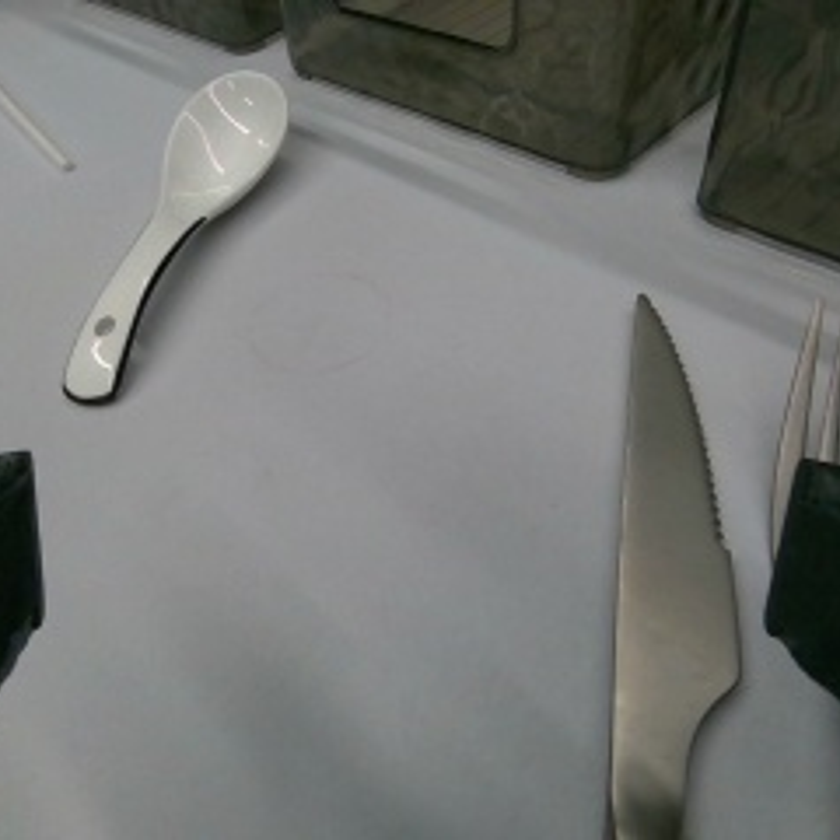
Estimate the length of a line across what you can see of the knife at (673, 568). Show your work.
Actual size ≈ 1.9 cm
Endpoints: (622, 566), (730, 571)
Size in the image = sqrt((730 - 622)^2 + (571 - 566)^2) = 108 px
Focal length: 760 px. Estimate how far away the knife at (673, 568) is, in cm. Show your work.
Depth = focal length * actual size / size in the image = 760 * 1.9 / 108 = 13.4 cm
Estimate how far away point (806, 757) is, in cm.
12.1
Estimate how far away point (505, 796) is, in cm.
12.5
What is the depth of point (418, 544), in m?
0.16
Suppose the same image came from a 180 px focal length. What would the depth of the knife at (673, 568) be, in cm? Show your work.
Depth = focal length * actual size / size in the image = 180 * 1.9 / 108 = 3.2 cm
